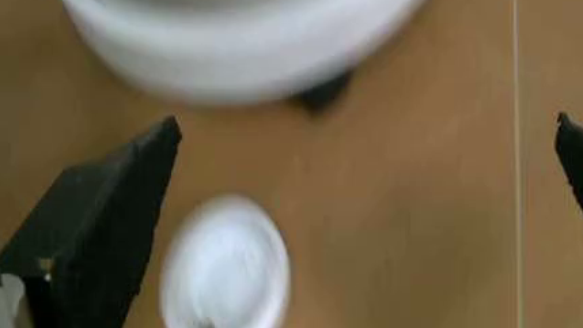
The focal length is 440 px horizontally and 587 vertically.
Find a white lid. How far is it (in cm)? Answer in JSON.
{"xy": [224, 281], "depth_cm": 33.3}
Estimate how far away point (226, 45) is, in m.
0.319
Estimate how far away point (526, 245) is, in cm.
33.3
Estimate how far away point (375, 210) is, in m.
0.356
